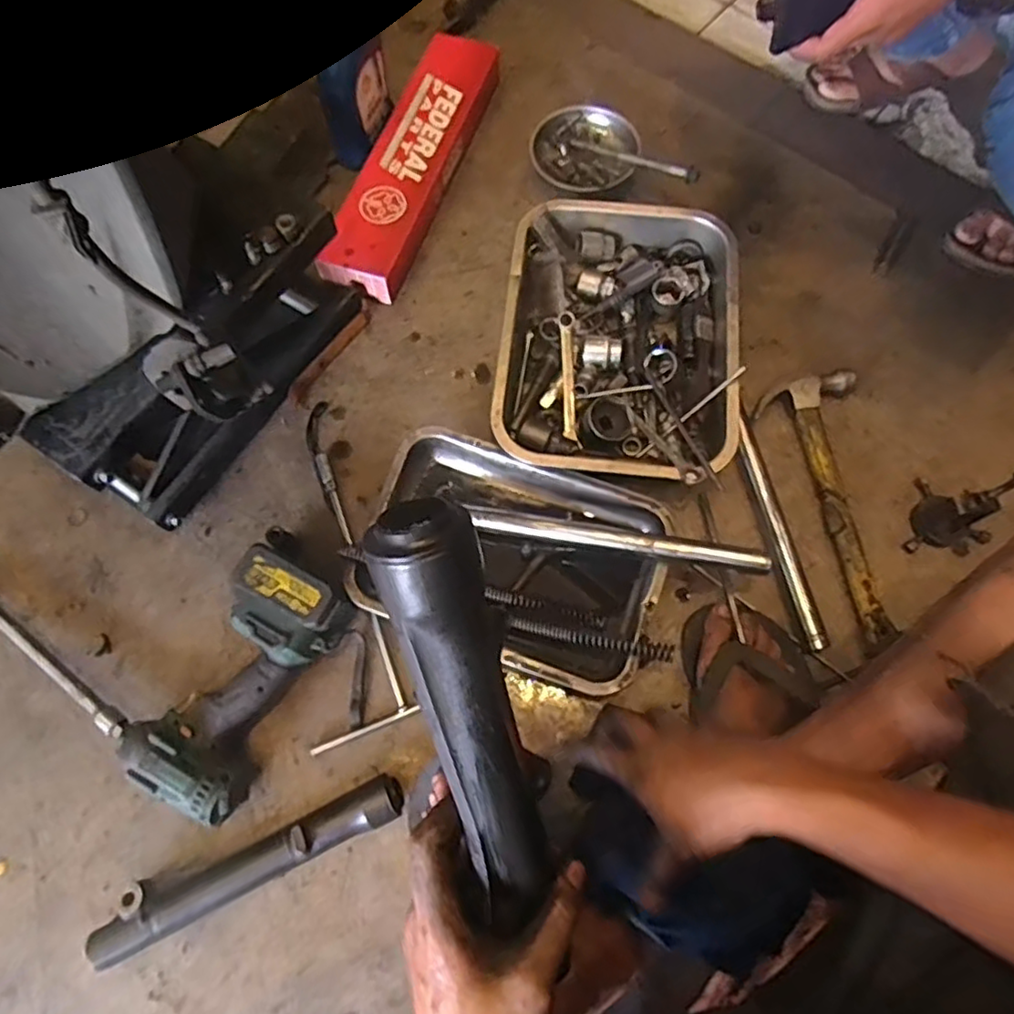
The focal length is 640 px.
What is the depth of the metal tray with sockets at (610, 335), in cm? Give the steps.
Edge pixels: (614, 201), (614, 475)
Actual span parallel to the image plane ≈ 33.2 cm
Span in pixels = 475 - 201 = 274 px
Depth = focal length · actual span / span in pixels = 640 · 33.2 / 274 = 77.5 cm
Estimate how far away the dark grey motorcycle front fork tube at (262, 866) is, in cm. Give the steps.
Edge pixels: (85, 946), (399, 781)
Actual span parallel to the image plane ≈ 33.2 cm
Span in pixels = √((399 - 85)² + (946 - 781)²) = 355 px
Depth = focal length · actual span / span in pixels = 640 · 33.2 / 355 = 59.9 cm
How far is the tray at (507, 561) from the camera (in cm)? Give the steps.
Edge pixels: (380, 499), (658, 599)
Actual span parallel to the image plane ≈ 31.7 cm
Span in pixels = √((658 - 380)² + (599 - 499)²) = 295 px
Depth = focal length · actual span / span in pixels = 640 · 31.7 / 295 = 68.8 cm
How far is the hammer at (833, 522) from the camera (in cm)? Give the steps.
Edge pixels: (819, 374), (866, 656)
Actual span parallel to the image plane ≈ 32.0 cm
Span in pixels = √((866 - 819)² + (656 - 374)²) = 286 px
Depth = focal length · actual span / span in pixels = 640 · 32.0 / 286 = 71.6 cm
